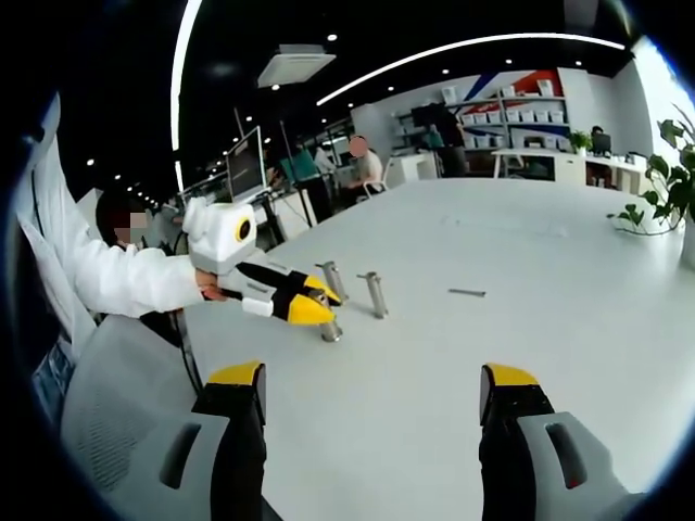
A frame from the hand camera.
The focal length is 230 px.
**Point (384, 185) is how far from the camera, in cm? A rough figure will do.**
Approximately 310cm

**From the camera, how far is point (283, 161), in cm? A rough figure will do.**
Approximately 188cm

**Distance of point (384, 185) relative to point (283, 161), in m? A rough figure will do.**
Approximately 1.61m

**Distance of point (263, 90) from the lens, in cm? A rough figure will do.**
Approximately 307cm

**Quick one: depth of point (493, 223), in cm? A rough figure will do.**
Approximately 46cm

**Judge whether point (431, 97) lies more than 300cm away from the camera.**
Yep

